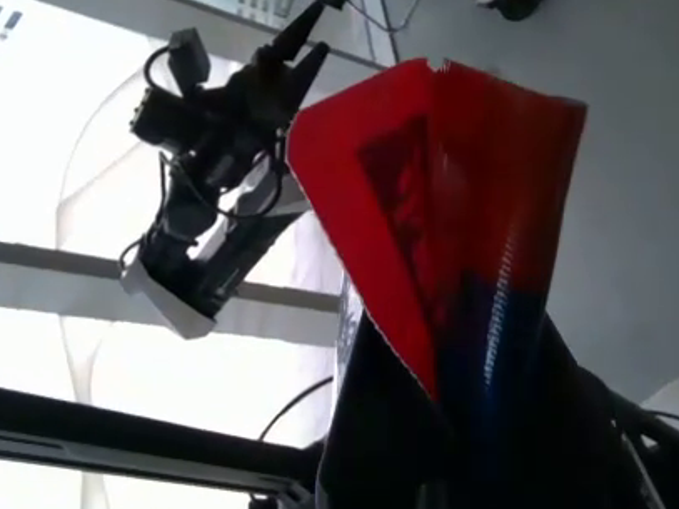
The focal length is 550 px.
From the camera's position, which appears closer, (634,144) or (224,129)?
(224,129)

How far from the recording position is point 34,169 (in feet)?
7.103

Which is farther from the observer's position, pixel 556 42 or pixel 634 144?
pixel 556 42

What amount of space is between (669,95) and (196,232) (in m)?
1.316

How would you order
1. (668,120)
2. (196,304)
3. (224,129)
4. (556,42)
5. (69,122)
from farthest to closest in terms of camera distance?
(69,122), (556,42), (668,120), (196,304), (224,129)

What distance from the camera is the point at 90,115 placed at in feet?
7.505

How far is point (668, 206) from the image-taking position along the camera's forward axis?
52.04 inches

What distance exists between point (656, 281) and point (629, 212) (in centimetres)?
21.8

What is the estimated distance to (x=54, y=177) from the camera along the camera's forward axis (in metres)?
2.195

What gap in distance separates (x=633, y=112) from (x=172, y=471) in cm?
155.2

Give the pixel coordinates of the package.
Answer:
[441, 231]

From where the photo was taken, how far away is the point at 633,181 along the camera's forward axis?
56.63 inches

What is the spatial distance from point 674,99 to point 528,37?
81.8 centimetres

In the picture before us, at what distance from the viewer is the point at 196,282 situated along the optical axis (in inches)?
30.79

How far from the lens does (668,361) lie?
1.245 metres

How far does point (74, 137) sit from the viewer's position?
89.22 inches

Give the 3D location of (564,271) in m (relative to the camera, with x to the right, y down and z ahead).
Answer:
(0.697, 0.051, 1.621)

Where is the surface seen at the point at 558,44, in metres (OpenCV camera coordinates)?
(0.778, -0.748, 1.848)
